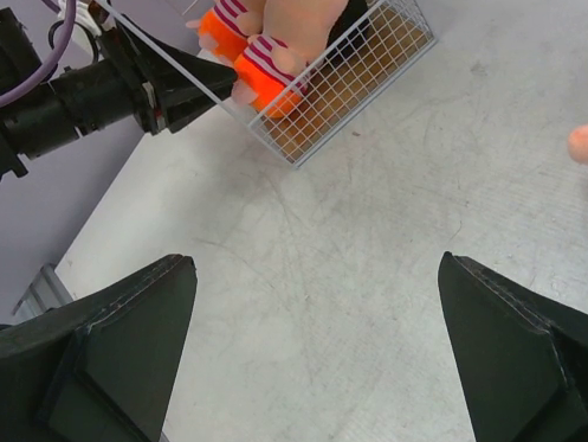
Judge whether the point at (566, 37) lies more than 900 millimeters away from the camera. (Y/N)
N
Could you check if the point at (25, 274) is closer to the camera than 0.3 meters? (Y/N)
N
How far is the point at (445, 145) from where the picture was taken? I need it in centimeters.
39.6 centimeters
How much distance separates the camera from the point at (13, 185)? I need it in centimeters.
67.2 centimeters
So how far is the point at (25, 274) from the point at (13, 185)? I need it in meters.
0.141 meters
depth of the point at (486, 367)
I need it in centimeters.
10.9 centimeters
